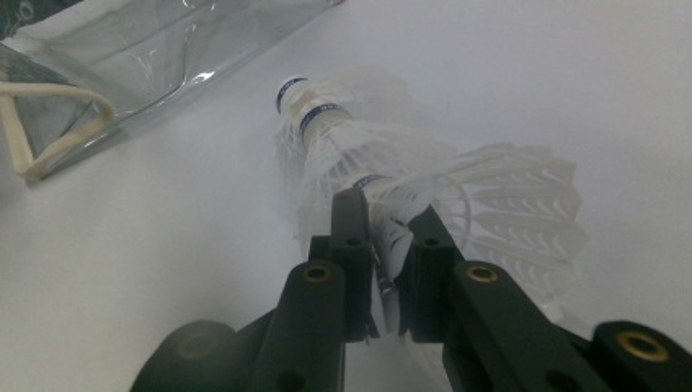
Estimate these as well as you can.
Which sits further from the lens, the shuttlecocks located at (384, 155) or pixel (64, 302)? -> That would be pixel (64, 302).
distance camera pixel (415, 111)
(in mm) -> Roughly 185 mm from the viewpoint.
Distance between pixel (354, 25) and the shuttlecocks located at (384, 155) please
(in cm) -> Roughly 16.2 cm in a straight line.
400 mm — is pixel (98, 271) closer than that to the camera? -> Yep
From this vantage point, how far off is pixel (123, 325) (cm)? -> Approximately 15.0 cm.
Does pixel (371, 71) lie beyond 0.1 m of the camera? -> Yep
